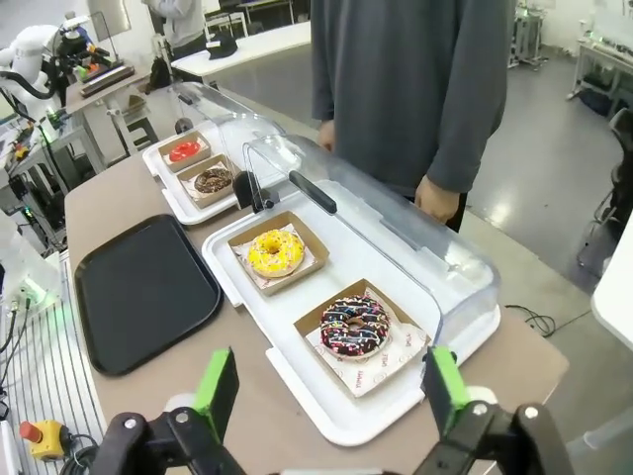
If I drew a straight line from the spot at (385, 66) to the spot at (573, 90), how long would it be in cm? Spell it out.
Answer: Three hundred sixty centimetres
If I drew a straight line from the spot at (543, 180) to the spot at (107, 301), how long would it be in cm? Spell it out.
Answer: Two hundred thirty-four centimetres
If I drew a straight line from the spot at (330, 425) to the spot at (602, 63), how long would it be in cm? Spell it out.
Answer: Four hundred thirteen centimetres
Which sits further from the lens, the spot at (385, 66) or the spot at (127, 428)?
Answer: The spot at (385, 66)
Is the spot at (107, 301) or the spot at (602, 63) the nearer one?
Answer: The spot at (107, 301)
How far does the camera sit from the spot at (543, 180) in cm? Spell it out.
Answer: One hundred ninety-four centimetres
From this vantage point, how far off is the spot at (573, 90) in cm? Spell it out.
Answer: Two hundred seventy-seven centimetres
